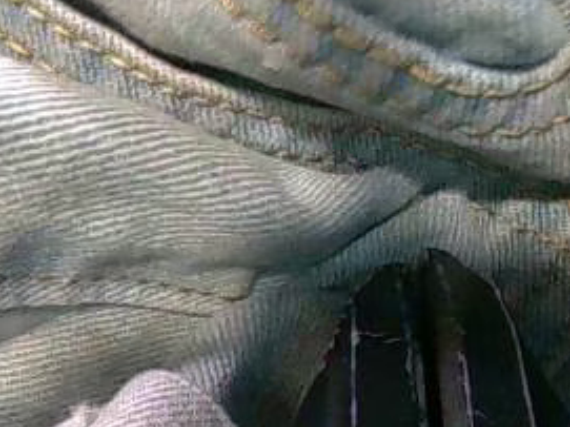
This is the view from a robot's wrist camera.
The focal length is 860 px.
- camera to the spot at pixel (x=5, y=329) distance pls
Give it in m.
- 0.087 m
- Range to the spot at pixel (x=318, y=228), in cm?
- 9.5 cm
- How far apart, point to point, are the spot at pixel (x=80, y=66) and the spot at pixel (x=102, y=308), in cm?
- 2.6 cm
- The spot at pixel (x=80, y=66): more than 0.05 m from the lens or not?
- yep
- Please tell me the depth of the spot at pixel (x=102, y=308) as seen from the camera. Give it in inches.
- 3.6 in
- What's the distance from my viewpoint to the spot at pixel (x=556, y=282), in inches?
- 4.2 in
